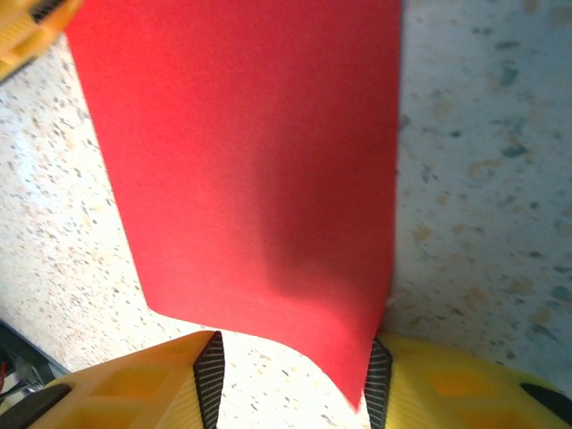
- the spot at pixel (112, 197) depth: 128 mm.
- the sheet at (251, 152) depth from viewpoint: 84 mm.
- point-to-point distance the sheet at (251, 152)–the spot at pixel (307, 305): 44 mm.
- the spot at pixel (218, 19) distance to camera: 73 mm.
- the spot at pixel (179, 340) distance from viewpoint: 83 mm.
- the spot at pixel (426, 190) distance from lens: 67 mm.
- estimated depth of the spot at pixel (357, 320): 89 mm.
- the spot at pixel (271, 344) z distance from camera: 116 mm.
